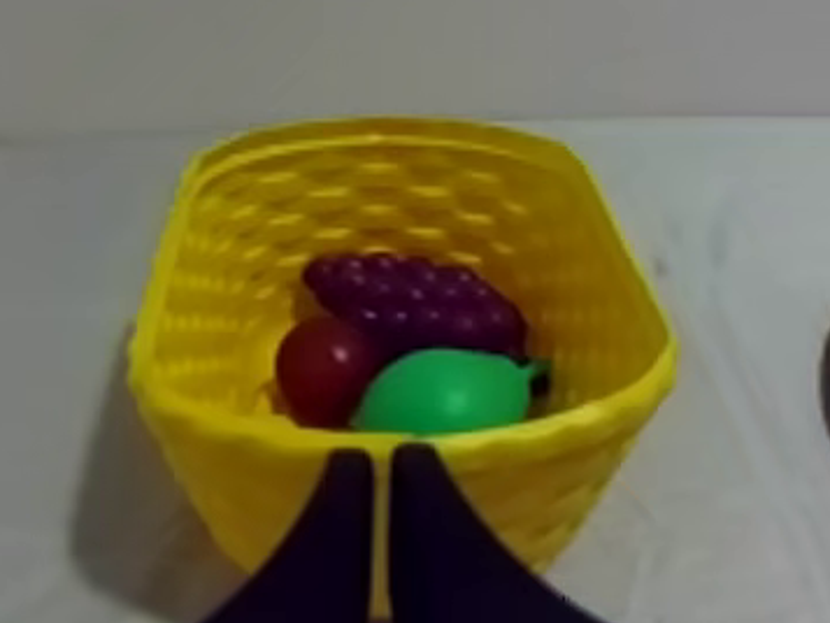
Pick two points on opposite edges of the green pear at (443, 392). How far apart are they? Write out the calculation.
Real size ≈ 6.9 cm
Edges: (366, 392), (528, 392)
Size in pixels = 528 - 366 = 162 px
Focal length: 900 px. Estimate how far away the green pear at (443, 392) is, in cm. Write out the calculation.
Distance = focal length × real size / size in pixels = 900 × 6.9 / 162 = 38.3 cm
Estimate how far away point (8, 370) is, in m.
0.458
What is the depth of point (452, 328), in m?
0.402
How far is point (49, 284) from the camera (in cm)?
52.7
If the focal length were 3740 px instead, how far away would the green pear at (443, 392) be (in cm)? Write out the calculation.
Distance = focal length × real size / size in pixels = 3740 × 6.9 / 162 = 159.3 cm
